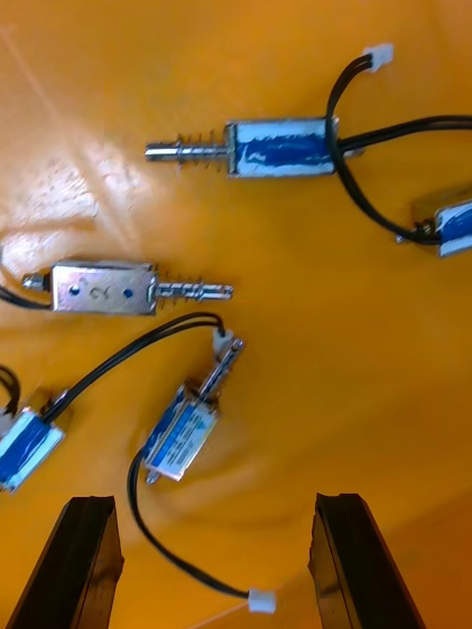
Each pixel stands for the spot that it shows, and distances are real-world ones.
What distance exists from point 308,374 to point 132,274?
0.072 meters

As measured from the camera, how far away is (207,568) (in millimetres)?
180

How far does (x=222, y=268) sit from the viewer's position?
0.466ft

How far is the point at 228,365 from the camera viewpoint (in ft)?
0.470

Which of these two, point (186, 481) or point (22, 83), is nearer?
point (22, 83)

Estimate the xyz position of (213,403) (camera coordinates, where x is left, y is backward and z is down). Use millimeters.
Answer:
(8, -147, 29)

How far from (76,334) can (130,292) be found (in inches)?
1.20

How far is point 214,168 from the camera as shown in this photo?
0.132m

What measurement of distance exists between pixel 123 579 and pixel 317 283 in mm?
141

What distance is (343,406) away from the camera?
0.534 ft

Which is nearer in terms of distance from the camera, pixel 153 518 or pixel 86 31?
pixel 86 31

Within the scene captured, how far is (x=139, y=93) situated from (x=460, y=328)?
131 mm

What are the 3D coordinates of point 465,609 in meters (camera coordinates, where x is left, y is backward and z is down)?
(-0.077, -0.152, 0.099)

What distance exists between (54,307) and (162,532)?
0.102 meters

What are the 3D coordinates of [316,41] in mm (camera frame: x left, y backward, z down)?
(-23, -124, -78)

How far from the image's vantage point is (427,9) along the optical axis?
0.124 m

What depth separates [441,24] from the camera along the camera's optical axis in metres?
0.126

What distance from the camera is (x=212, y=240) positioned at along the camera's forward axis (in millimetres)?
139

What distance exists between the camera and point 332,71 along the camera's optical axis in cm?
12.7

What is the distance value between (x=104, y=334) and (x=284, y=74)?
0.319ft

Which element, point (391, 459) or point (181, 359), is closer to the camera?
point (181, 359)
